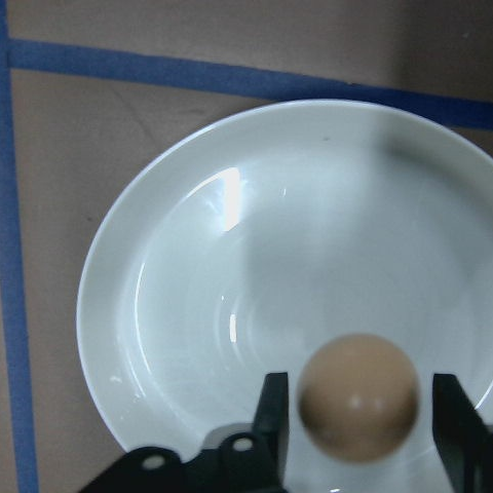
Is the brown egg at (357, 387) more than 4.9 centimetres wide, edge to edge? no
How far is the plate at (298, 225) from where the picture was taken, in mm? 180 millimetres
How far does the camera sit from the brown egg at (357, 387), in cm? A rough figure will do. 13 centimetres
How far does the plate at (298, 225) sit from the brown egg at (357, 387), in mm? 69 millimetres
